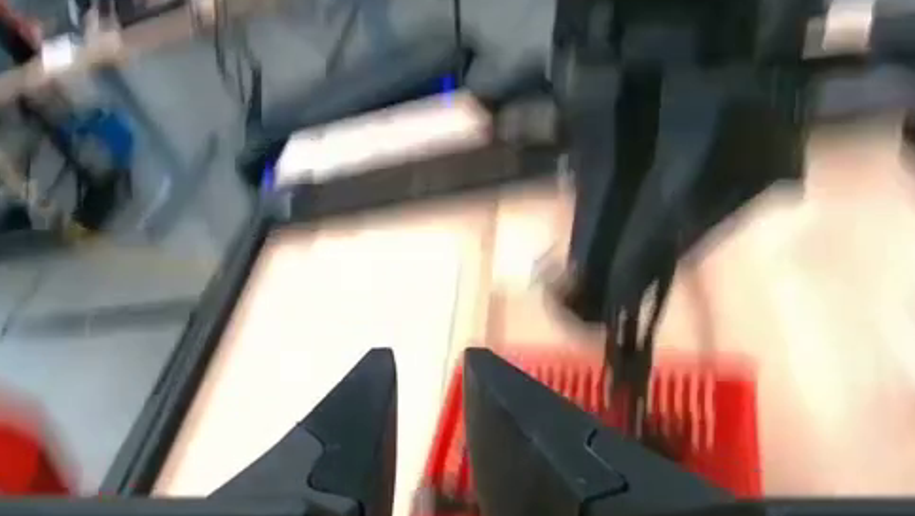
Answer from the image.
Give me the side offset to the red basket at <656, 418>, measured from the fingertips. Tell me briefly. 13 cm to the right, roughly.
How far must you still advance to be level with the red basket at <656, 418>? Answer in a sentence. It's 17 cm.
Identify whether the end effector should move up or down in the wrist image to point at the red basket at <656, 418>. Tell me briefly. Down.
